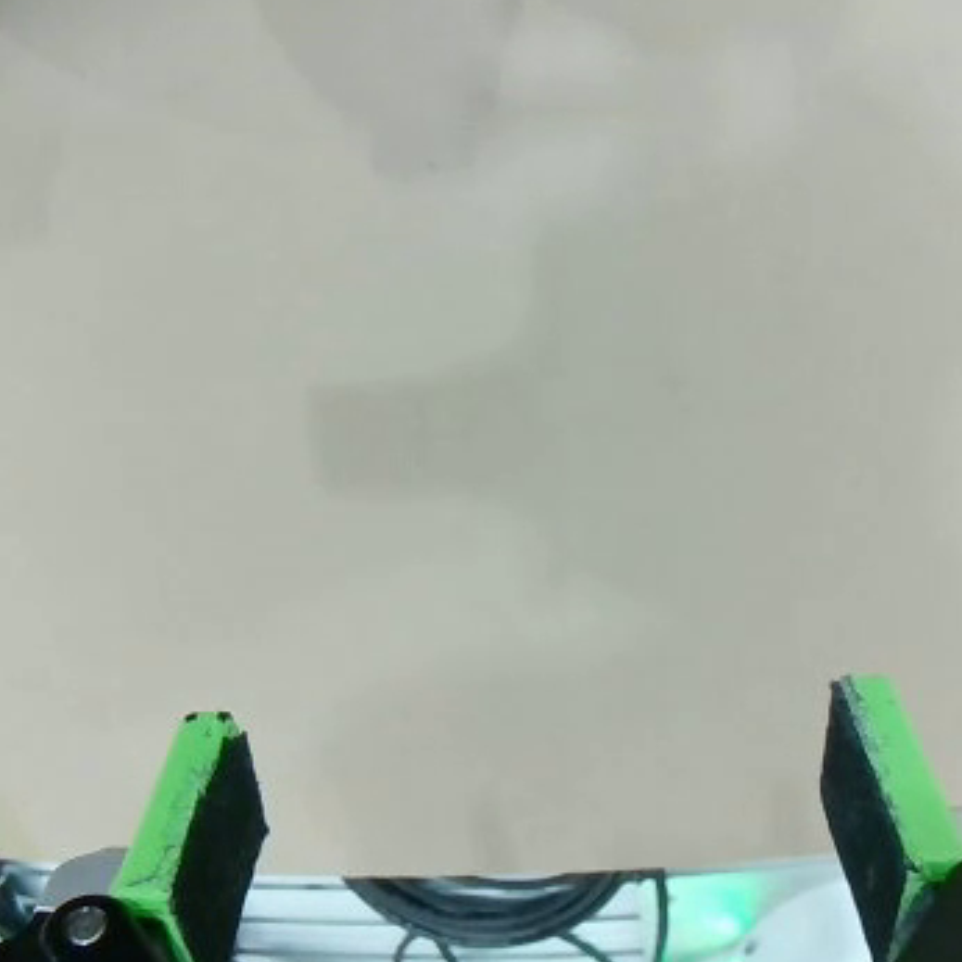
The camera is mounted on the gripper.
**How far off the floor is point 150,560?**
0.000 metres

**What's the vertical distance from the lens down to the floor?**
0.242 metres

